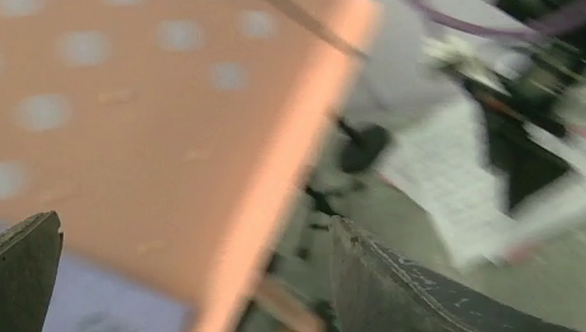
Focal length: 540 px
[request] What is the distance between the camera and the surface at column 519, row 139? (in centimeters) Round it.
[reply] 54
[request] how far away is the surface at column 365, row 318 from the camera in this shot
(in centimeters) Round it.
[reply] 12
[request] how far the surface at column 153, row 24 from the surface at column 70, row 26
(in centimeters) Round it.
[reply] 5
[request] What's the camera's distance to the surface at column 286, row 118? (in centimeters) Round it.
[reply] 37
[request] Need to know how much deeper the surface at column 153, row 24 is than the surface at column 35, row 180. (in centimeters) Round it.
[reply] 4
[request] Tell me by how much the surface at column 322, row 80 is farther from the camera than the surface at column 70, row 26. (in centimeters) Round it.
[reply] 9
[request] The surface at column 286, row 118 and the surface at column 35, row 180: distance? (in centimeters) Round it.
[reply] 17
